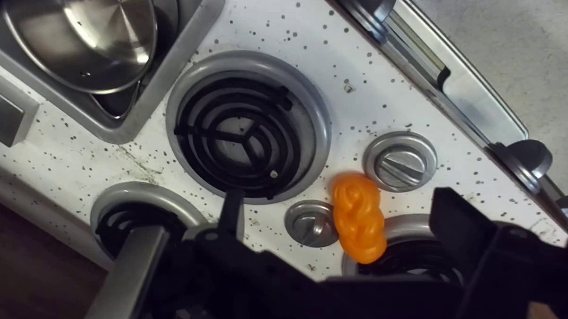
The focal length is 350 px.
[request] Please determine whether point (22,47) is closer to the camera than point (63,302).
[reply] yes
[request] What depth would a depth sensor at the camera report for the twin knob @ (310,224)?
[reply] Maybe 32.3 cm.
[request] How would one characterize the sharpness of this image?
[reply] Somewhat soft and grainy
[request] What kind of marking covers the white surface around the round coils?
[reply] Small dark speckles
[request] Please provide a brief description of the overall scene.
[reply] The photo looks down on a toy-like kitchen surface with black coil burners set in grey rings and round grey knobs. A glossy orange object lies near the knobs, and a metal pot rests in a grey basin at the upper left. Dark gripper parts extend into the view from the bottom edge.
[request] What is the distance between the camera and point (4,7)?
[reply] The depth is 26.9 cm.
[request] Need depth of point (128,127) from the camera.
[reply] Roughly 30.8 cm.
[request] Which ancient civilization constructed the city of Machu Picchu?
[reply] The Inca civilization constructed Machu Picchu in the fifteenth century.
